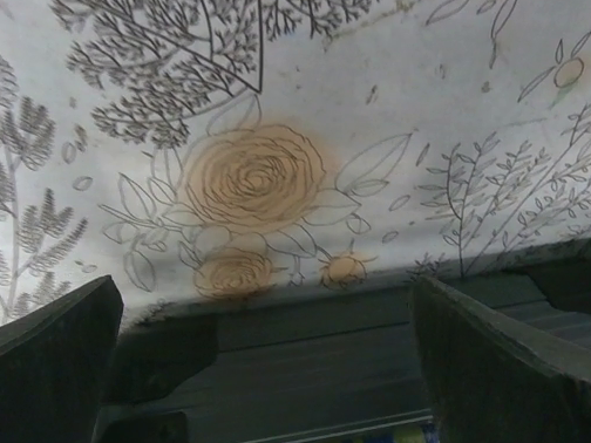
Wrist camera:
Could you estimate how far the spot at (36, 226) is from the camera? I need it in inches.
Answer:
Approximately 5.4 inches
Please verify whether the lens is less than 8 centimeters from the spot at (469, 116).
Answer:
No
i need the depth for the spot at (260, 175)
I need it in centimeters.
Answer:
Approximately 14.1 centimeters
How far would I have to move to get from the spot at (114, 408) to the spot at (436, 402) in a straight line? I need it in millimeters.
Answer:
Approximately 94 millimeters
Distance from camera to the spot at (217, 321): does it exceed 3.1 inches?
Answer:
Yes
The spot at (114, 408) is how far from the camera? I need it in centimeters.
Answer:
Approximately 15.2 centimeters
